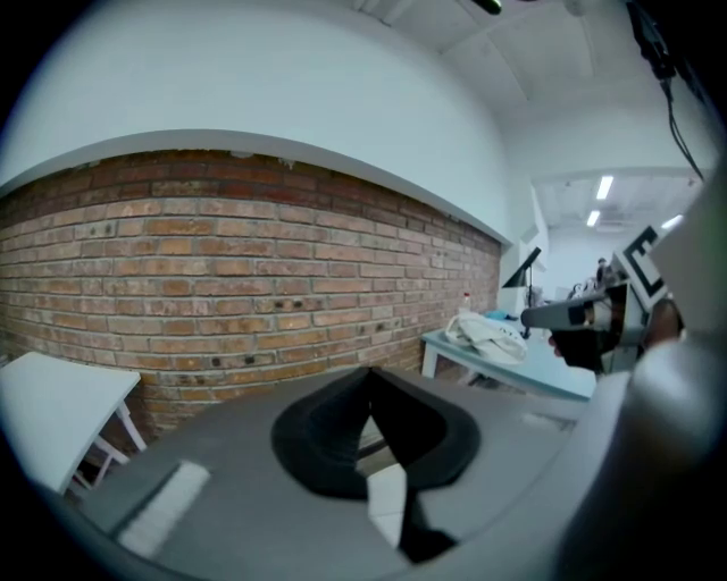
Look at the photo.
Between pixel (342, 156) and pixel (298, 375), the nearer to the camera turns out to be pixel (342, 156).
Pixel (211, 352) has a depth from the camera of 15.8 in.
Out of pixel (327, 362) and pixel (512, 232), closest to the camera is pixel (327, 362).
Seen from the camera, pixel (268, 308) lies at a depth of 19.4 in.
